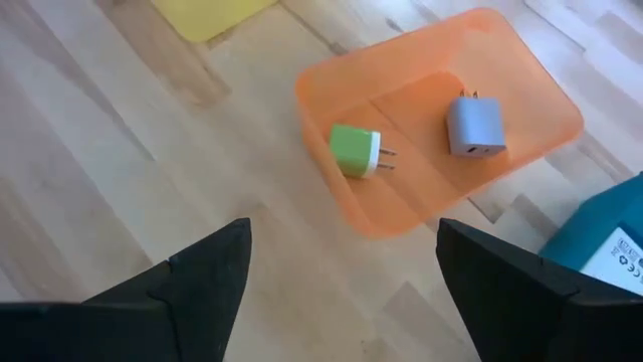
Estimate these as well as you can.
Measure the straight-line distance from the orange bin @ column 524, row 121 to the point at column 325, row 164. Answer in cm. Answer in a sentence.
That's roughly 20.2 cm.

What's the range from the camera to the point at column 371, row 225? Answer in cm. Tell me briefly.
About 26.3 cm from the camera.

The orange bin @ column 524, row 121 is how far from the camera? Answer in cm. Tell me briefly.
30.9 cm, roughly.

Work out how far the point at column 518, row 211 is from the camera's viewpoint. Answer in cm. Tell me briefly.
27.9 cm, roughly.

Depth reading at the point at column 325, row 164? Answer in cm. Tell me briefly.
Maybe 26.4 cm.

